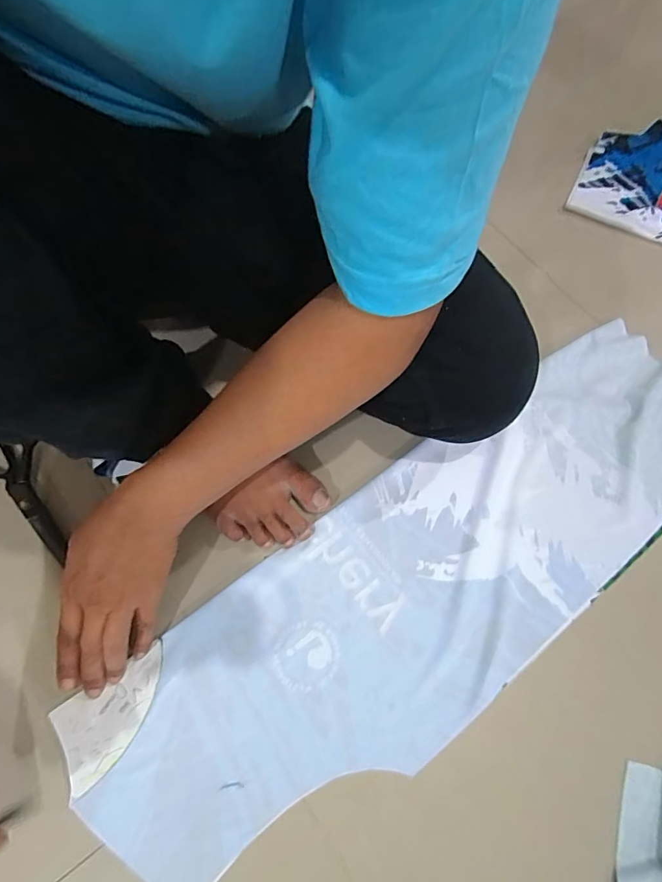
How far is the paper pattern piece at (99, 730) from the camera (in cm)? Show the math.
Endpoints: (160, 641), (71, 801)
Actual size ≈ 17.0 cm
Size in pixels = √((160 − 71)² + (801 − 641)²) = 183 px
Focal length ≈ 440 px
Depth = focal length × actual size / size in pixels = 440 × 17.0 / 183 = 40.9 cm
